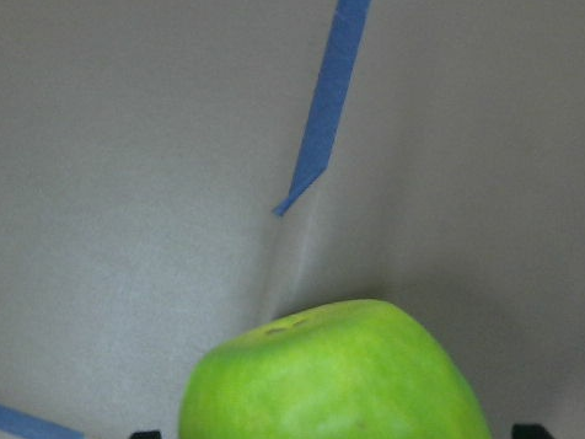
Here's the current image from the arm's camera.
- Estimate how far from the lens pixel <280, 199> is.
- Roughly 7.3 in.
- Determine whether pixel <551, 376> or pixel <291, 381> is closer to the camera.
- Pixel <291, 381>.
- Report the depth value at pixel <451, 95>.
- Roughly 6.9 in.
- how far away is pixel <96, 68> from the camera in this shot
- Roughly 7.6 in.
- How far into the scene is pixel <33, 359>, counting from the camera?
- Roughly 8.1 in.
- What's the camera depth reading for pixel <277, 229>?
- Roughly 7.4 in.
